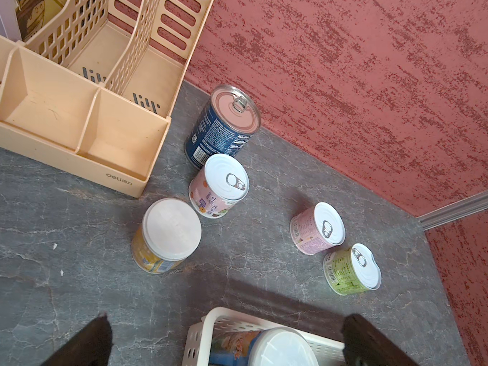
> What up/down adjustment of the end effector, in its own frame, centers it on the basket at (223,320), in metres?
down by 0.126 m
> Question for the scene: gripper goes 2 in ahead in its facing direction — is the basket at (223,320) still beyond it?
yes
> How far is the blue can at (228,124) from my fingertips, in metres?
0.274 m
